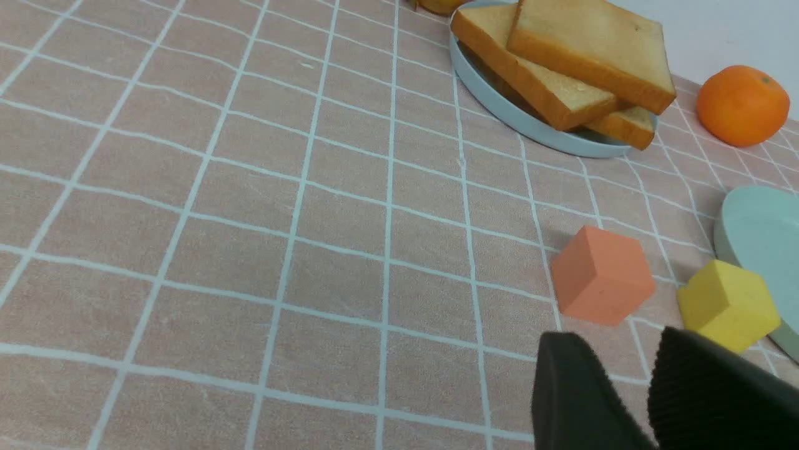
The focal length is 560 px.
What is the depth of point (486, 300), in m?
0.30
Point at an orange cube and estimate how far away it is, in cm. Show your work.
Position in the image: (600, 275)
Endpoints: (551, 262), (654, 293)
Size in pixels = sqrt((654 - 551)^2 + (293 - 262)^2) = 108 px
True size ≈ 5.5 cm
Depth = focal length * true size / size in pixels = 560 * 5.5 / 108 = 28.5 cm
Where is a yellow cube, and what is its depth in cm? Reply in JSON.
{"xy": [728, 304], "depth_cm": 31.0}
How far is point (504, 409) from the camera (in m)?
0.26
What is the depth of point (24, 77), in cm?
26.4
